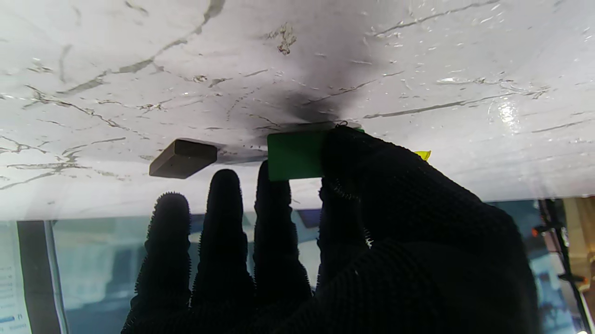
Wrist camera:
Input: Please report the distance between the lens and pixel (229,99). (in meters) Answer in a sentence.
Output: Along the camera's viewing axis, pixel (229,99) is 0.085 meters out.
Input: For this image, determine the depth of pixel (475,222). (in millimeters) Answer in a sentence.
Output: The estimated depth of pixel (475,222) from the camera is 56 millimeters.
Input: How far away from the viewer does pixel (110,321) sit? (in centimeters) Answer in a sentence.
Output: Pixel (110,321) is at a depth of 41.7 centimeters.
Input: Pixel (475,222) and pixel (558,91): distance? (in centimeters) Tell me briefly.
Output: Straight-line distance, pixel (475,222) to pixel (558,91): 8.6 centimeters.
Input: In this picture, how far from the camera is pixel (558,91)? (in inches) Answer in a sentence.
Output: The camera is separated from pixel (558,91) by 3.8 inches.
